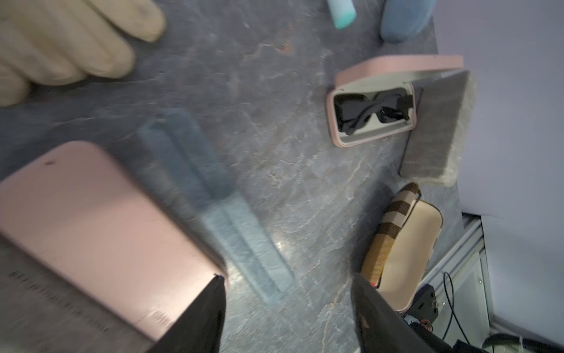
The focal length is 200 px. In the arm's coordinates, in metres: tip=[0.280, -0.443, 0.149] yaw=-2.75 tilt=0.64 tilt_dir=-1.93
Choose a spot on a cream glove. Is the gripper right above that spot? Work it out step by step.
Cream glove: at (59, 43)
Where the gripper would land: (246, 243)
Error right in the image ≈ -0.121 m
Error up in the image ≈ 0.137 m
Image right, in the arm's axes = (cos(yaw), sin(yaw)) = (cos(-2.75), sin(-2.75)) = (-0.924, -0.382)
Image up, in the arm's axes = (-sin(yaw), cos(yaw)) = (0.382, -0.924)
Move = error right × image right + error up × image up = -0.121 × (-0.924, -0.382) + 0.137 × (0.382, -0.924) = (0.164, -0.080) m
New position = tip + move = (0.280, -0.443) + (0.164, -0.080) = (0.444, -0.523) m
Length of the move = √(0.164² + (-0.080)²) = 0.182 m
Lined up (within 0.02 m)? 0.182 ≥ 0.02, so no
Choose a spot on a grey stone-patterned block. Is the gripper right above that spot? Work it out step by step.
Grey stone-patterned block: at (435, 143)
Where the gripper would land: (246, 243)
Error right in the image ≈ 0.283 m
Error up in the image ≈ 0.088 m
Image right, in the arm's axes = (cos(yaw), sin(yaw)) = (cos(-2.75), sin(-2.75)) = (-0.924, -0.382)
Image up, in the arm's axes = (-sin(yaw), cos(yaw)) = (0.382, -0.924)
Move = error right × image right + error up × image up = 0.283 × (-0.924, -0.382) + 0.088 × (0.382, -0.924) = (-0.228, -0.189) m
New position = tip + move = (0.280, -0.443) + (-0.228, -0.189) = (0.052, -0.632) m
Length of the move = √((-0.228)² + (-0.189)²) = 0.296 m
Lined up (within 0.02 m)? 0.296 ≥ 0.02, so no
